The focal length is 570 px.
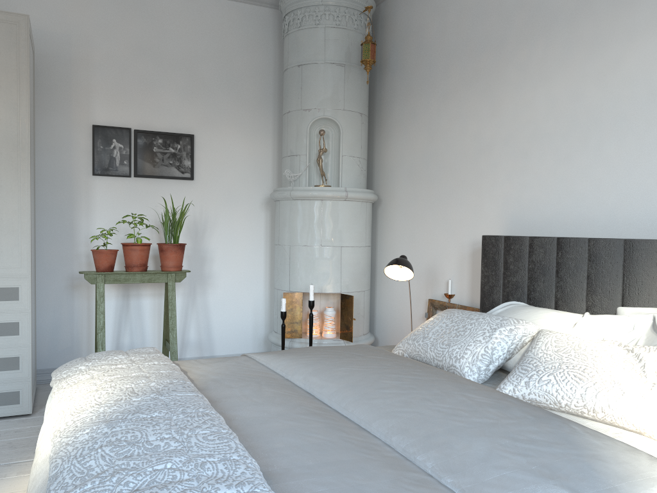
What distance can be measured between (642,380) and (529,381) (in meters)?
0.31

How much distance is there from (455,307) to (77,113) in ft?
9.17

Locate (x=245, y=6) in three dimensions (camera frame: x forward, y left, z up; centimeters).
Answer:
(428, 63, 189)

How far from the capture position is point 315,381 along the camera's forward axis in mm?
1799

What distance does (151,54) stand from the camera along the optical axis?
4.02 meters

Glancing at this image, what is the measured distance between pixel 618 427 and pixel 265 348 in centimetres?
321

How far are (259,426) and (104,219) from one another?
9.65 ft

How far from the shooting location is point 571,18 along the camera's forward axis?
2651 mm

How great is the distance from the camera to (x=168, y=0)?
4046mm

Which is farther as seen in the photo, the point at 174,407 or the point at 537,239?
the point at 537,239

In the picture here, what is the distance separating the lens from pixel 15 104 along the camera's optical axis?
9.97 ft

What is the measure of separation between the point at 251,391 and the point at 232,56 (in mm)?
3189

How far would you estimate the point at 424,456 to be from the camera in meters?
1.26

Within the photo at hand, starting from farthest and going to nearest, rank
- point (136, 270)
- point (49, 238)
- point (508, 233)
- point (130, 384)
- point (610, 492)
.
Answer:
point (49, 238) → point (136, 270) → point (508, 233) → point (130, 384) → point (610, 492)

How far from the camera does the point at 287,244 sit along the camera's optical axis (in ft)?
12.9

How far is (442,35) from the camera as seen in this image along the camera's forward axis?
355 cm

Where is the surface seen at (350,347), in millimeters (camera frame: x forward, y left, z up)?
(2334, -91, -372)

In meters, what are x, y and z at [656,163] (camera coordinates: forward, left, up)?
(2.27, -1.31, 0.37)

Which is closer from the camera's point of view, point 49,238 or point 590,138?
point 590,138

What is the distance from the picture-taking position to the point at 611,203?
8.08ft

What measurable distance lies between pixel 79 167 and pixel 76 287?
2.70 feet

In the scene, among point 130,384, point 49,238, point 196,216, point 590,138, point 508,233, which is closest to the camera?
point 130,384
